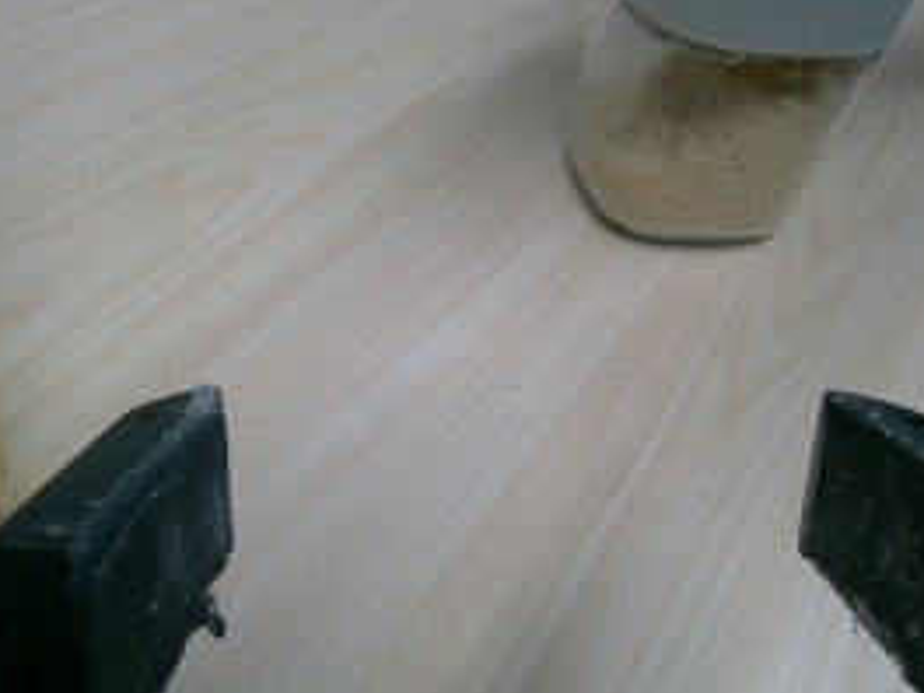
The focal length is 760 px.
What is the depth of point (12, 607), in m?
0.06
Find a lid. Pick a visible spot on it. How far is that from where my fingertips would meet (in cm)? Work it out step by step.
Where the fingertips would meet: pixel (516, 435), depth ≈ 11.4 cm
Lid: pixel (778, 8), depth ≈ 18.2 cm
Ahead = object depth - fingertip depth = 18.2 - 11.4 = 6.8 cm
Right of the fingertips ≈ 6.9 cm
Down from the fingertips ≈ -9.8 cm
Straight-line distance = sqrt(ahead^2 + right^2 + down^2) = sqrt(6.8^2 + 6.9^2 + (-9.8)^2) = 13.8 cm
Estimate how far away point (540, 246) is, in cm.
24.4
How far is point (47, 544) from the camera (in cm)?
6.3
